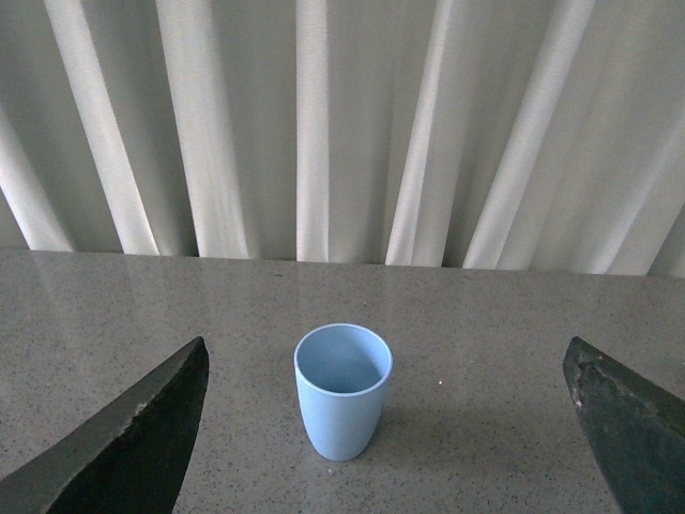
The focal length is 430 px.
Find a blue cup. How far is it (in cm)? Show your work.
Location: (344, 361)
Endpoints: (343, 323), (343, 459)
Size in pixels = 459 - 323 = 136 px
Real size ≈ 11.6 cm
Distance from the camera = focal length × real size / size in pixels = 430 × 11.6 / 136 = 36.7 cm
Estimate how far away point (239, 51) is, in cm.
49.4
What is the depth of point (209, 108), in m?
0.510
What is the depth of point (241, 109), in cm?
53.1
